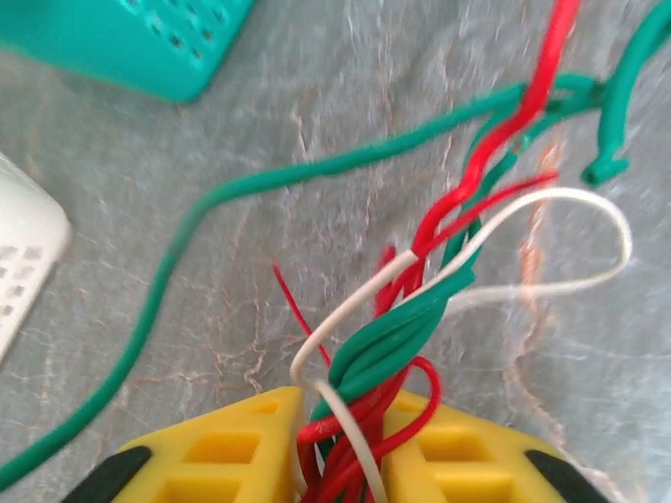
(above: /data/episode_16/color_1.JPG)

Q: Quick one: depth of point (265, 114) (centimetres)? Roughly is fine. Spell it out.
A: Seventeen centimetres
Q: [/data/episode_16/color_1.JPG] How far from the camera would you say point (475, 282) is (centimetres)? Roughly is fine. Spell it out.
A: Thirteen centimetres
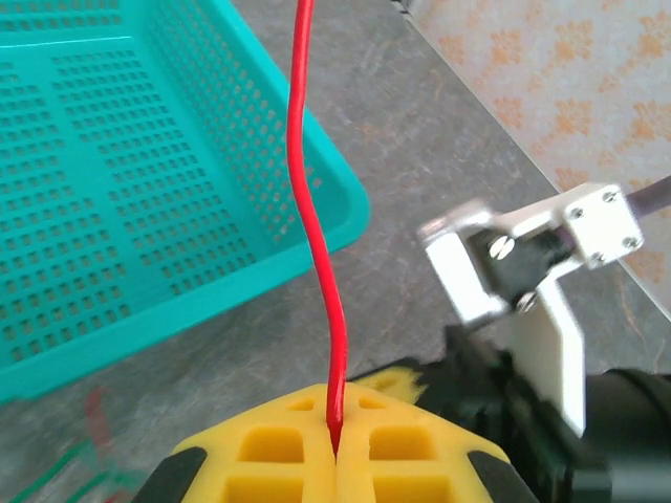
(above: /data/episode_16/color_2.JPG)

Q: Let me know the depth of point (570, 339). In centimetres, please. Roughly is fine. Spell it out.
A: Twelve centimetres
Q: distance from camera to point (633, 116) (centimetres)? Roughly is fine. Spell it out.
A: Fifty centimetres
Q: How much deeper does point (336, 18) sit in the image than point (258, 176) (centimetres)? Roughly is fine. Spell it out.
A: Twenty-two centimetres
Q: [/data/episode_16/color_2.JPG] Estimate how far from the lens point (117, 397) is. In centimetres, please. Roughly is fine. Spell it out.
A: Twenty-six centimetres
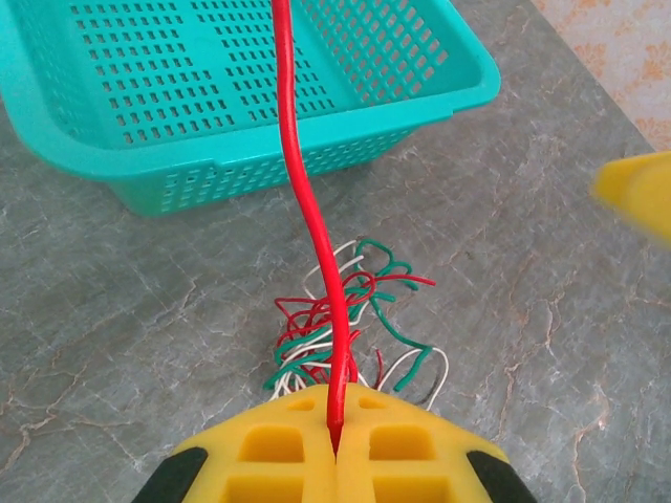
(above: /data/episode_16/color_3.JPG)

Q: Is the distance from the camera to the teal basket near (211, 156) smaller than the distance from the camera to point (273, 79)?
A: Yes
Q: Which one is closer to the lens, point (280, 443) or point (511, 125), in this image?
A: Point (280, 443)
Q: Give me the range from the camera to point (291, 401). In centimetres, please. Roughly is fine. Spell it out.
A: Eight centimetres
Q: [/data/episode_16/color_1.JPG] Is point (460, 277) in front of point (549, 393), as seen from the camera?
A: Yes
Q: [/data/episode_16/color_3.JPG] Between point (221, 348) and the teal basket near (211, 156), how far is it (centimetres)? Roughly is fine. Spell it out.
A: Twelve centimetres
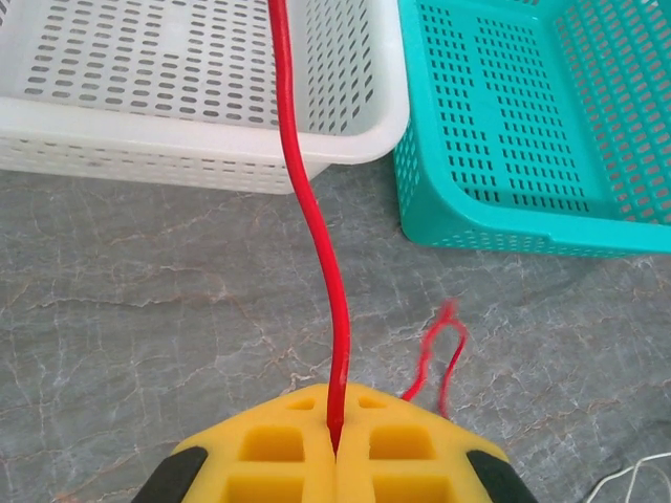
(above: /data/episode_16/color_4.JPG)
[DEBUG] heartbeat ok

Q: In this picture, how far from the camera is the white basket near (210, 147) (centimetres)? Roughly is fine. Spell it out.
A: Seventeen centimetres
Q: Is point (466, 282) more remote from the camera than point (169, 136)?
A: Yes
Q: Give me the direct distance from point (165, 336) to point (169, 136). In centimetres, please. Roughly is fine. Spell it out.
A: Twelve centimetres
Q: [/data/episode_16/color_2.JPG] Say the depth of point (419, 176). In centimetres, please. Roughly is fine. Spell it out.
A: Forty-five centimetres
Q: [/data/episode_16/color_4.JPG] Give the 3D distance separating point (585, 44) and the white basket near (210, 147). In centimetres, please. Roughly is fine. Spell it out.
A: Forty centimetres
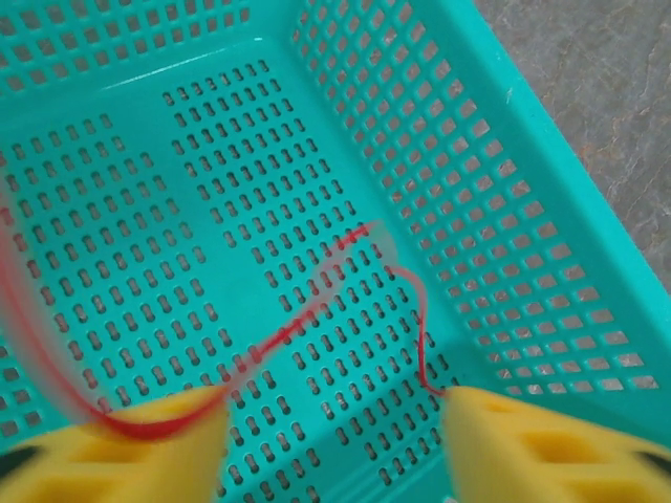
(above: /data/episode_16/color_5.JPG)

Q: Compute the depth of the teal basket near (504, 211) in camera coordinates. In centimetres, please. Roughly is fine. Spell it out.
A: Nineteen centimetres
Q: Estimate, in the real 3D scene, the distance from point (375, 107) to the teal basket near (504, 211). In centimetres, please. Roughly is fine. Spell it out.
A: Nine centimetres
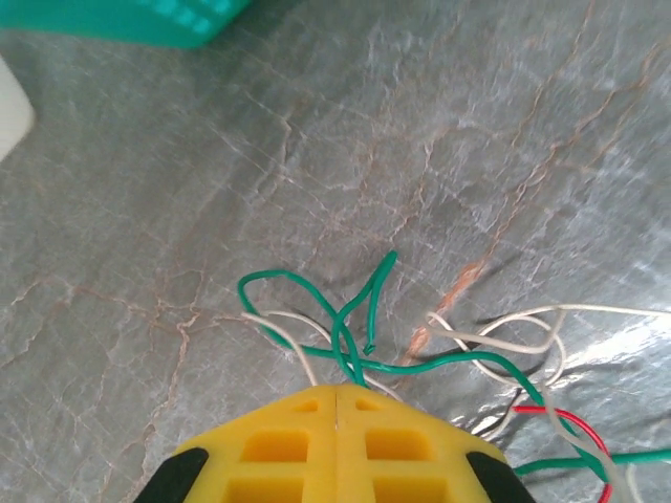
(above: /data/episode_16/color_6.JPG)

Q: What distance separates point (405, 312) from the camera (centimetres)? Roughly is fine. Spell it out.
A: Seventeen centimetres
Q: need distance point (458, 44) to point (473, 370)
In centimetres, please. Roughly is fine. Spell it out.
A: Twelve centimetres
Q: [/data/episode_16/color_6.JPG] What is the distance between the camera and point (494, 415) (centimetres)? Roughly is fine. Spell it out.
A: Sixteen centimetres
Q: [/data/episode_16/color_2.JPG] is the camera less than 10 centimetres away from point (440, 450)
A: Yes
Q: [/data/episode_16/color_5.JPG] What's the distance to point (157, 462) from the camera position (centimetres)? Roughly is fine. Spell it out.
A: Six centimetres
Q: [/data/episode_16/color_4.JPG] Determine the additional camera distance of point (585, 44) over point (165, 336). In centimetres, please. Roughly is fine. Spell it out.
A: Sixteen centimetres
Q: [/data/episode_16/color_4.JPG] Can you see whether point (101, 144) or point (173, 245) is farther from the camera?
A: Point (173, 245)
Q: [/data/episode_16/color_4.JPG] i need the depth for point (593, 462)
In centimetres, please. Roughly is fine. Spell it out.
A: Twenty-seven centimetres
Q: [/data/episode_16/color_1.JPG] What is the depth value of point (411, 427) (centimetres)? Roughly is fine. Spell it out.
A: Seven centimetres
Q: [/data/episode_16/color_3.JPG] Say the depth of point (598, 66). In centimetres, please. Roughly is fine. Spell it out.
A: Sixty centimetres
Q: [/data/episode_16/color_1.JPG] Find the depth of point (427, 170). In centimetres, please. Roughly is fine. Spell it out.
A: Fourteen centimetres
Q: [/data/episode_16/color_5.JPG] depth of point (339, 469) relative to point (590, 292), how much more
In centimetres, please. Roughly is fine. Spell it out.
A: Three centimetres
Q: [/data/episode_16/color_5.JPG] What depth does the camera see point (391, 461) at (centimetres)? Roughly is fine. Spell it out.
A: Twenty-two centimetres
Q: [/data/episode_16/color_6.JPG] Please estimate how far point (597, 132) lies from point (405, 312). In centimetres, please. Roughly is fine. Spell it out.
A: Nine centimetres
